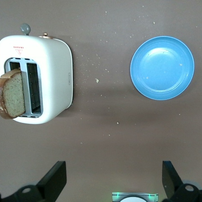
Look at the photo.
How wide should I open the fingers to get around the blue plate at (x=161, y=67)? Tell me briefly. 19.9 cm, roughly.
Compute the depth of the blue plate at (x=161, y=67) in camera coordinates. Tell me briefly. Around 52.3 cm.
